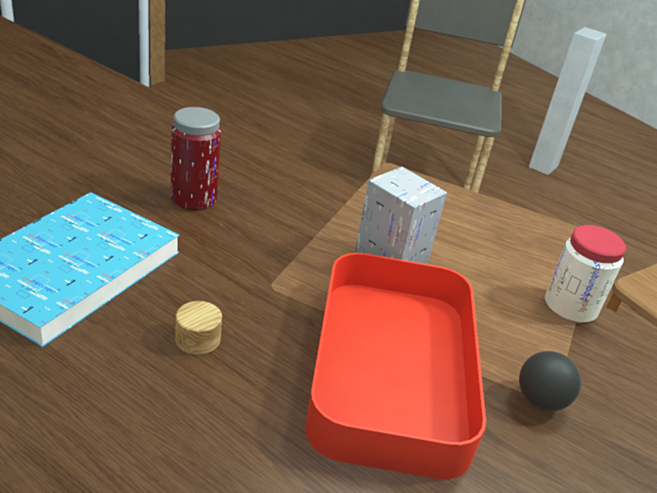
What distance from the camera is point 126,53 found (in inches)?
84.94

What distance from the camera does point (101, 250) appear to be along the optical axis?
2.913 ft

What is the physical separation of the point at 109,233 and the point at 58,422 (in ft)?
0.946

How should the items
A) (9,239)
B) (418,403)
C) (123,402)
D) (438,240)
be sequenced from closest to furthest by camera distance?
(123,402), (418,403), (9,239), (438,240)

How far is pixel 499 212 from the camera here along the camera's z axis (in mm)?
1156

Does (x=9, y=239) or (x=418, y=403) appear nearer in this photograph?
(x=418, y=403)

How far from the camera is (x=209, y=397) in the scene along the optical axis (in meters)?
0.755

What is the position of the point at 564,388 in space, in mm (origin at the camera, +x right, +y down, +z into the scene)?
(254, 153, 765)

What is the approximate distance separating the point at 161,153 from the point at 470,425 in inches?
26.84

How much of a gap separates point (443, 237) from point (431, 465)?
0.445 meters

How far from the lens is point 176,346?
2.658 ft

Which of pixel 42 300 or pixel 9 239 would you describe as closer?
pixel 42 300

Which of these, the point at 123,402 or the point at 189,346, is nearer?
the point at 123,402

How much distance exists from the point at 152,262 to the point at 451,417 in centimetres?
41.8

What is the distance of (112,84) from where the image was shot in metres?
1.353

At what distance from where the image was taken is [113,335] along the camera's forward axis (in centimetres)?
81.0

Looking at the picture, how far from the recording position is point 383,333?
0.872 meters

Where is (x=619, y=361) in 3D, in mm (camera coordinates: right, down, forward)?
(367, 144, 895)

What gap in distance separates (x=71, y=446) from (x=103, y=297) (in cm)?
21.2

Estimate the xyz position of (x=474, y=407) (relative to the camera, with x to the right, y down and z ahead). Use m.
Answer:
(0.155, 0.171, 0.756)

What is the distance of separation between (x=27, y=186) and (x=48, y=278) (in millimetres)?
263

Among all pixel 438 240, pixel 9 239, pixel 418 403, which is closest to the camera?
pixel 418 403

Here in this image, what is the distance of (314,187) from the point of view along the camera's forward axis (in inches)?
44.93
